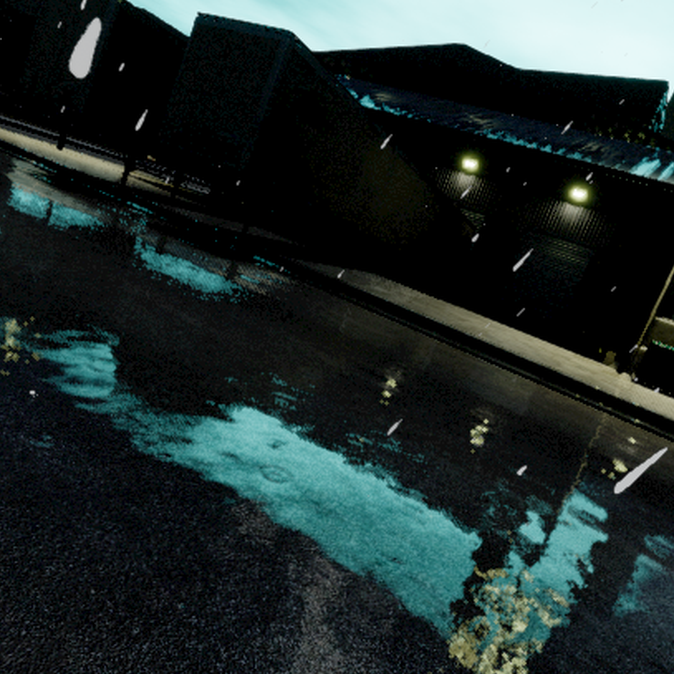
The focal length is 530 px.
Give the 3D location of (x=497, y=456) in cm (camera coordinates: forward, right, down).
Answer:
(494, 155, 115)

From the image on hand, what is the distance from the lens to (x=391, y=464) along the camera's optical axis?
400cm

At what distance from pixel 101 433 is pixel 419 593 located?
2.00 m

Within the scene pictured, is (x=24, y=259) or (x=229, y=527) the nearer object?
(x=229, y=527)

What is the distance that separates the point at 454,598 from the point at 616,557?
177 cm

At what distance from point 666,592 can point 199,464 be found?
10.5 ft

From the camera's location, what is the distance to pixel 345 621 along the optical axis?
227 centimetres

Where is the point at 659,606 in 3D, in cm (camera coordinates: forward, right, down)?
(318, 206, 172)

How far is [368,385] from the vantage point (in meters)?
5.85

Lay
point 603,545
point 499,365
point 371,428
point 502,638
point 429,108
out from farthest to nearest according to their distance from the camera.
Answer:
1. point 429,108
2. point 499,365
3. point 371,428
4. point 603,545
5. point 502,638

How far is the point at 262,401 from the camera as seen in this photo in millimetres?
4413

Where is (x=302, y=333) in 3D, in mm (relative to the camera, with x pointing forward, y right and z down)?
(7178, -437, -31)

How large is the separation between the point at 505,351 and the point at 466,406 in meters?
4.17

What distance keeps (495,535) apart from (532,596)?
57 cm

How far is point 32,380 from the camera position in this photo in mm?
3547

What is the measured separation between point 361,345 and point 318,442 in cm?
381

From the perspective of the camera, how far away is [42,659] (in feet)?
5.69

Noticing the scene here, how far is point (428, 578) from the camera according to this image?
2745mm

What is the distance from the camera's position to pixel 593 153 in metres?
17.7

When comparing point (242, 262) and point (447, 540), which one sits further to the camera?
point (242, 262)

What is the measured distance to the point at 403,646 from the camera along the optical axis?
87.7 inches

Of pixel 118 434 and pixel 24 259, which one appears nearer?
pixel 118 434

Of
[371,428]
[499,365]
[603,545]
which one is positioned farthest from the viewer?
[499,365]
